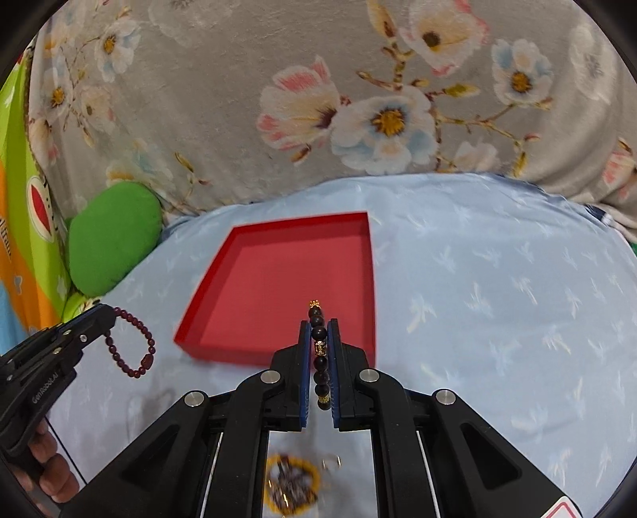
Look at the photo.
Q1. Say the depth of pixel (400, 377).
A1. Maybe 23 centimetres.

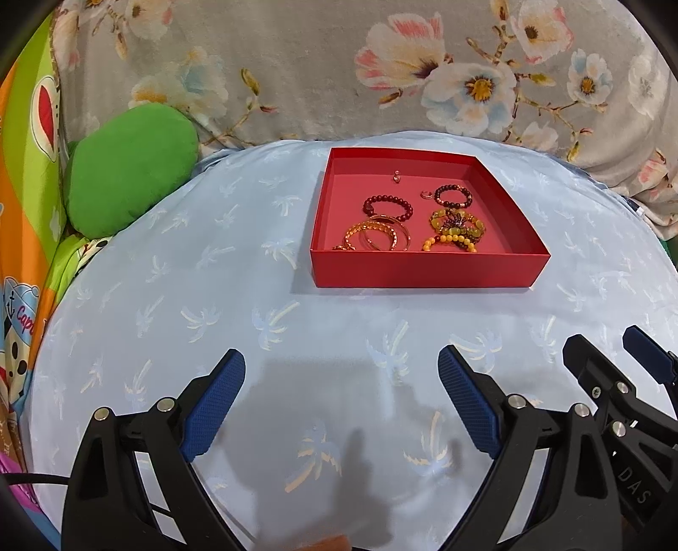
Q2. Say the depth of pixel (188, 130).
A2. Maybe 45 centimetres.

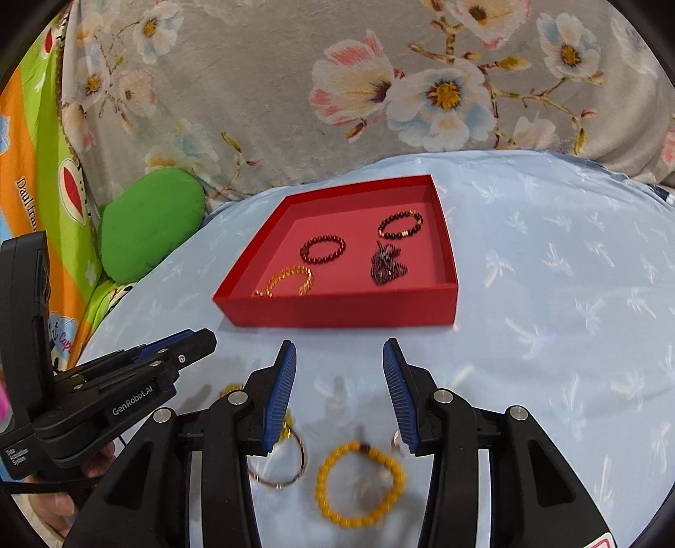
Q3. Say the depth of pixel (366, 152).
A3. Maybe 52 centimetres.

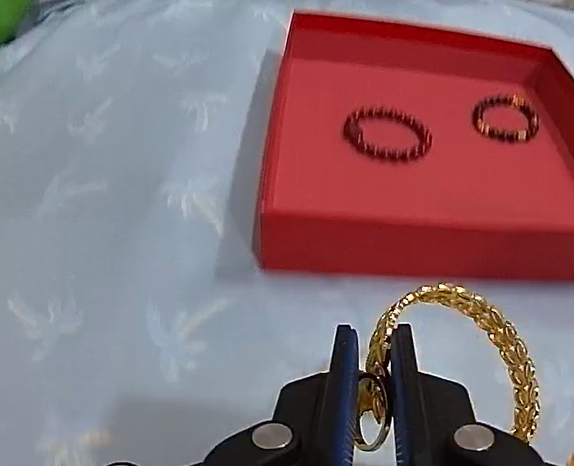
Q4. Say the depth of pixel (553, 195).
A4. Maybe 32 centimetres.

